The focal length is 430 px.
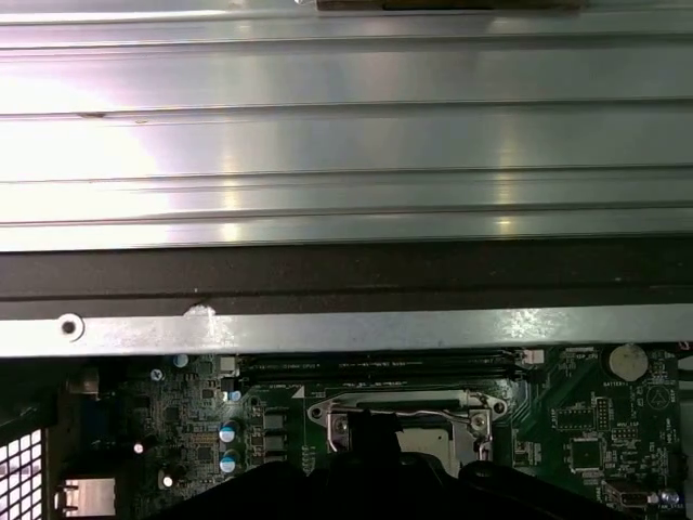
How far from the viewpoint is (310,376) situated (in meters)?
0.22

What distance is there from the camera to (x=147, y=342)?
7.6cm

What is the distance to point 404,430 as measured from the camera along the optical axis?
0.21m

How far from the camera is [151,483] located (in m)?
0.22

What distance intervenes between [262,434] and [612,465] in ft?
0.60

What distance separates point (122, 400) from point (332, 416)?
11.0 centimetres

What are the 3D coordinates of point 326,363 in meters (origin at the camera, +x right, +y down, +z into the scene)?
(-0.010, 0.050, 0.220)

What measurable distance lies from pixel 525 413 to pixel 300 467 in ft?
0.39

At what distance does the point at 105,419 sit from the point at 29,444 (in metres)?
0.04

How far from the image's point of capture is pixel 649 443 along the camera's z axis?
221 millimetres

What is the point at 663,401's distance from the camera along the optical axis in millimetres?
222

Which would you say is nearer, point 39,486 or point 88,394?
point 39,486

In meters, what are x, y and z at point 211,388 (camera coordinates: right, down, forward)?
(-0.070, 0.063, 0.221)

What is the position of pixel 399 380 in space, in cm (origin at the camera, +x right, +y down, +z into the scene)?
(2.7, 5.9, 22.0)

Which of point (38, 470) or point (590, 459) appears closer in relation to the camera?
point (38, 470)

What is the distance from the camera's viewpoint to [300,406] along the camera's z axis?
22.1 centimetres

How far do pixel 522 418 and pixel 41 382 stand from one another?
21.7 centimetres

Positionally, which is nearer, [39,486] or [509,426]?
[39,486]

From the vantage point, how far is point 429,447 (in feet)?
0.69

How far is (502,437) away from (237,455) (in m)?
0.14

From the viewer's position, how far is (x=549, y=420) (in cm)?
22.1
